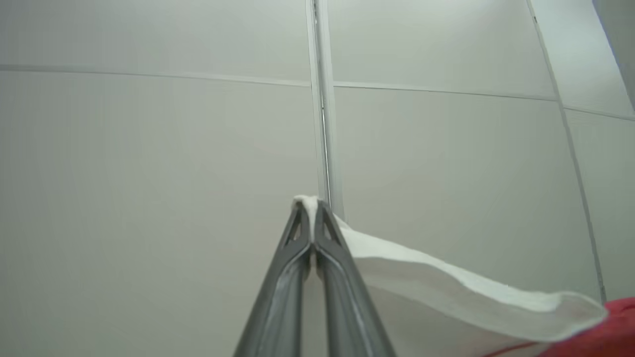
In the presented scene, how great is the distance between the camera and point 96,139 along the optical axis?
45.9 cm

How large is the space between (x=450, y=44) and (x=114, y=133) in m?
0.84

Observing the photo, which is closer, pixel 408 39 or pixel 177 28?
pixel 177 28

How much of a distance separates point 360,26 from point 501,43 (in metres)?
0.44

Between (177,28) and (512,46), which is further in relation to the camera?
(512,46)

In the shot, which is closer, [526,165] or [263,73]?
[263,73]

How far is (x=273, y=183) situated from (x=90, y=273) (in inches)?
14.64

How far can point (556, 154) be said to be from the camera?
2.184 feet

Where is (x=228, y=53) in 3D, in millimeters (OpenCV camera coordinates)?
(-196, -302, 529)

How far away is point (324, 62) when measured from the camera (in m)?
0.57

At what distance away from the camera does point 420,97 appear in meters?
0.60

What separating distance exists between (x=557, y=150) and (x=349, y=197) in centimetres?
64.6

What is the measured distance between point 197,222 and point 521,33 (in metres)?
1.06

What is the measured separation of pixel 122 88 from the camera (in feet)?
1.58

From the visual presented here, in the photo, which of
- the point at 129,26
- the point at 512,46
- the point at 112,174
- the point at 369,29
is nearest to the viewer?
the point at 112,174

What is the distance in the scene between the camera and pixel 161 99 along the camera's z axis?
0.49 m

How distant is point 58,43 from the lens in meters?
0.46

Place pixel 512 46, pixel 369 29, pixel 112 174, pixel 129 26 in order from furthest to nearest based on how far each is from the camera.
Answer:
pixel 512 46 → pixel 369 29 → pixel 129 26 → pixel 112 174

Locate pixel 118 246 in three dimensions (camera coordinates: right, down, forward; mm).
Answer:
(-367, 104, 438)

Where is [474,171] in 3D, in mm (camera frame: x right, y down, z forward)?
(393, -46, 602)

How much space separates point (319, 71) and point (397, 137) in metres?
0.24

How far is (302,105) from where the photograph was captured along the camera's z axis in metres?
0.55

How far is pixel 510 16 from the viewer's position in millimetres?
721
